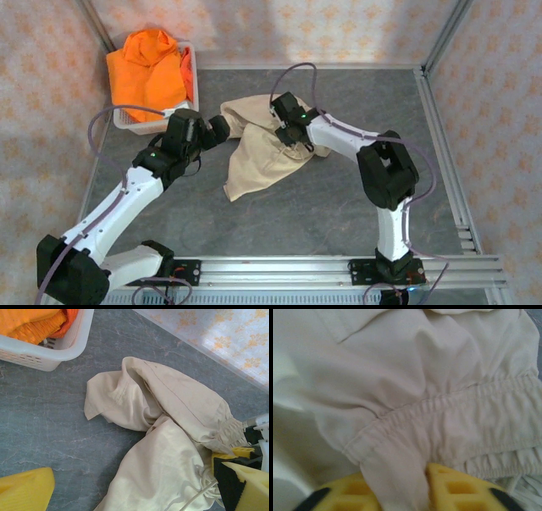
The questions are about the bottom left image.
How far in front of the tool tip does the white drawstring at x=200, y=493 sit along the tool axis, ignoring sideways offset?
4.7 inches
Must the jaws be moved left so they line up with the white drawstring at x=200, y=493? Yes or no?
No
